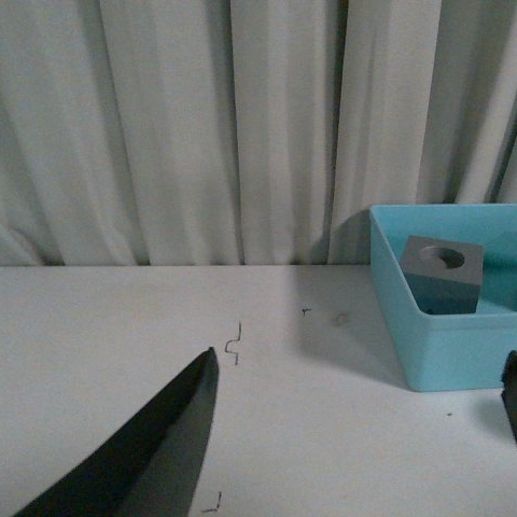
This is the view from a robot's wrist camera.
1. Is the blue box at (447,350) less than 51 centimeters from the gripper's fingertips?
Yes.
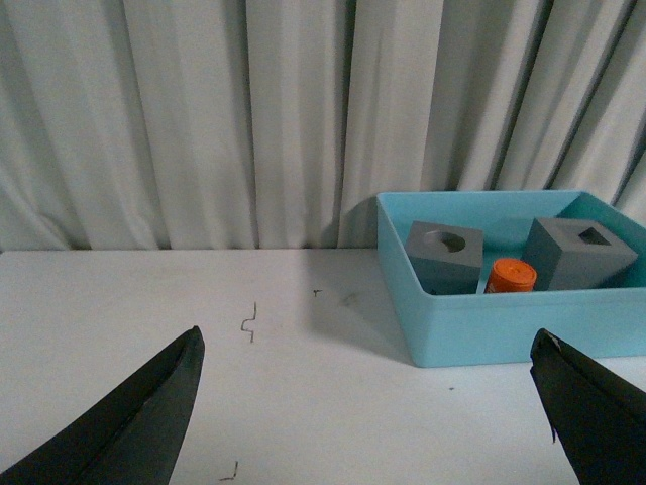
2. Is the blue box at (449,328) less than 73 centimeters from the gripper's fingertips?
Yes.
